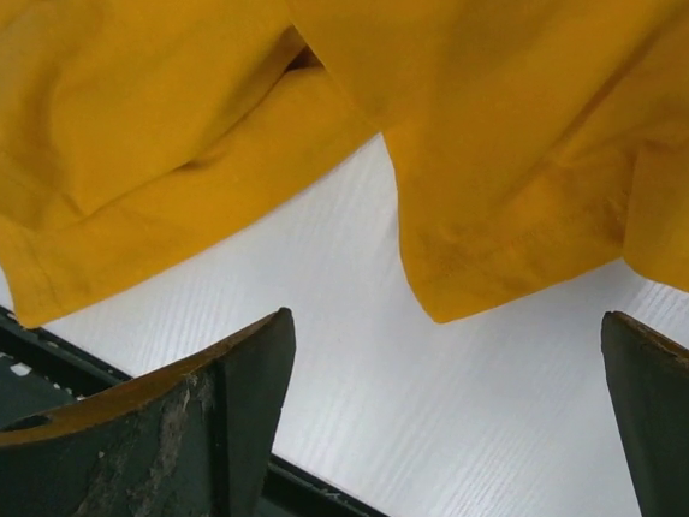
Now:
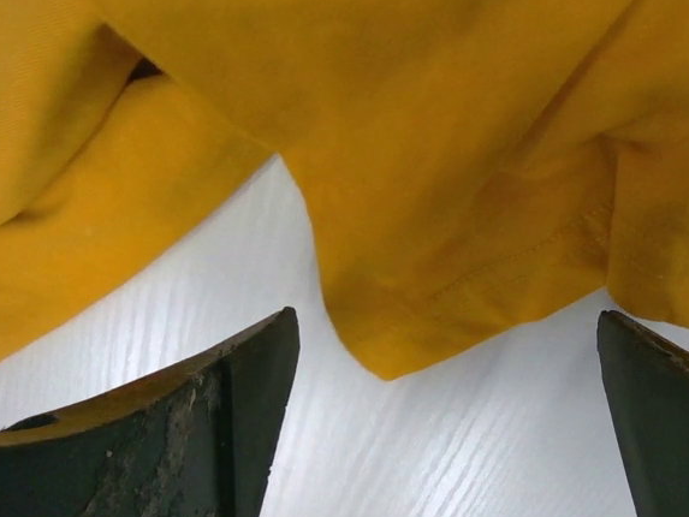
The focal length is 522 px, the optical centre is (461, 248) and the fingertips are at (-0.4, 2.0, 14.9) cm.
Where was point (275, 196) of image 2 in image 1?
[374, 163]
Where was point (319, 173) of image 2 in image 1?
[409, 148]
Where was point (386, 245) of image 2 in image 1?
[453, 210]
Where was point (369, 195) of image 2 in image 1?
[446, 166]
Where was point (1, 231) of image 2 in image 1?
[170, 176]
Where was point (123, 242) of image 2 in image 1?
[259, 189]
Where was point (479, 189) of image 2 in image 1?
[527, 171]
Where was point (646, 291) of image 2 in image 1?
[654, 261]
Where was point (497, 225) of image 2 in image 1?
[540, 201]
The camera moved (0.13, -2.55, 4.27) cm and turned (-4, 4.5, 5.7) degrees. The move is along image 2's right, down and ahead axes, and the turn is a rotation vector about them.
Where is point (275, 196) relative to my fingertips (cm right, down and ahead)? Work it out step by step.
In image 1: (374, 163)
Lens distortion: small
Without the rotation = (374, 163) rotated by (4, -4.5, -5.7) degrees = (320, 135)
Shift in y = 135 - 196 = -61 px
Pixels from centre = 135 - 248 = -113 px
Depth = (focal length * move down - pixels from centre * move ahead) / shift = (522 * (-2.55) - (-113) * 4.27) / (-61) = (-1331.1 - (-482.51)) / (-61) = -848.59 / (-61) = 13.9 cm
Right of the camera = (x - centre x) * depth / focal length = (275 - 461) * 13.9 / 522 = -5.0 cm
Down from the camera = (y - centre y) * depth / focal length = (196 - 248) * 13.9 / 522 = -1.4 cm
Offset = (right, down, depth) - fingertips = (-5.0, -1.4, 13.9) - (-0.4, 2.0, 14.9) = (-4.6, -3.4, -1.0) cm
Between the fingers? no
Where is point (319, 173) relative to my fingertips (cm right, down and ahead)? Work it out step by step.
In image 1: (409, 148)
Lens distortion: small
Without the rotation = (409, 148) rotated by (4, -4.5, -5.7) degrees = (354, 116)
Shift in y = 116 - 173 = -57 px
Pixels from centre = 116 - 248 = -132 px
Depth = (focal length * move down - pixels from centre * move ahead) / shift = (522 * (-2.55) - (-132) * 4.27) / (-57) = (-1331.1 - (-563.64)) / (-57) = -767.46 / (-57) = 13.5 cm
Right of the camera = (x - centre x) * depth / focal length = (319 - 461) * 13.5 / 522 = -3.7 cm
Down from the camera = (y - centre y) * depth / focal length = (173 - 248) * 13.5 / 522 = -1.9 cm
Offset = (right, down, depth) - fingertips = (-3.7, -1.9, 13.5) - (-0.4, 2.0, 14.9) = (-3.3, -3.9, -1.4) cm
Between the fingers? no
